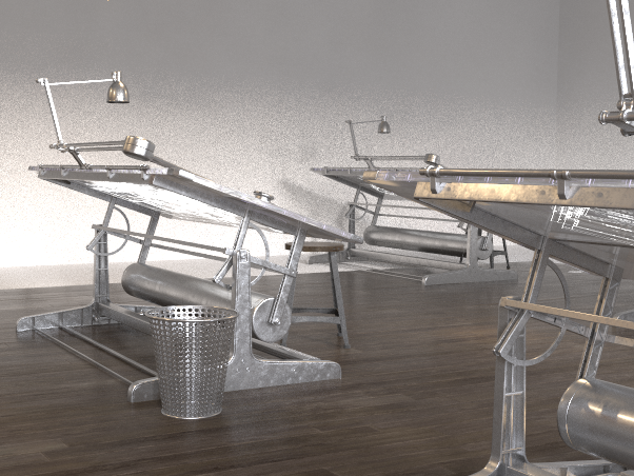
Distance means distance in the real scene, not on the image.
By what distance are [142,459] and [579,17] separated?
32.3 feet

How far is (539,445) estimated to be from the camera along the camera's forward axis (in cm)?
320

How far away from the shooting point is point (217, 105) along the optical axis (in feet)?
30.4

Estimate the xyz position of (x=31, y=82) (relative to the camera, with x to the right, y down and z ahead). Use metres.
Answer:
(-2.58, -1.40, 8.23)

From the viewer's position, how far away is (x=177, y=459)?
9.53 ft

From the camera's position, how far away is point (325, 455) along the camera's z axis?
3.00 meters

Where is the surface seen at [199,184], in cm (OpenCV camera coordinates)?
(-45, -20, 354)

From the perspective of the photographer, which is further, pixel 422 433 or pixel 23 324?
pixel 23 324

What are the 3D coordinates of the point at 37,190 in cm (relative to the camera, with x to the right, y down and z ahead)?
(-255, -44, 833)

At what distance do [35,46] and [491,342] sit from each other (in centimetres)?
523

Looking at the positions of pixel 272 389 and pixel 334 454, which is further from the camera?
pixel 272 389

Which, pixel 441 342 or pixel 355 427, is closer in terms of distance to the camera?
pixel 355 427

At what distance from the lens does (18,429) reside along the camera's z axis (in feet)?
10.4

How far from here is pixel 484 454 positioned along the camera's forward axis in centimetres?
308

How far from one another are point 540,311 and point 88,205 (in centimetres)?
682

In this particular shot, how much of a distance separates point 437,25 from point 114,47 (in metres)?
3.89

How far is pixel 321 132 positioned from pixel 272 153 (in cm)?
65

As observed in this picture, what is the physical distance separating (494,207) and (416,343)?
273cm

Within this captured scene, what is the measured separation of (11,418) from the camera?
3307 mm

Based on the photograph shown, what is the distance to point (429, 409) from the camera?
11.9ft

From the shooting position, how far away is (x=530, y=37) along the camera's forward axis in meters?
11.4

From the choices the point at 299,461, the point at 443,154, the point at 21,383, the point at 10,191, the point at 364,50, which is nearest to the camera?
the point at 299,461

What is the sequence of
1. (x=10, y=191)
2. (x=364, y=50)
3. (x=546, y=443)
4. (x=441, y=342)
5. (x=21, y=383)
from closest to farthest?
1. (x=546, y=443)
2. (x=21, y=383)
3. (x=441, y=342)
4. (x=10, y=191)
5. (x=364, y=50)
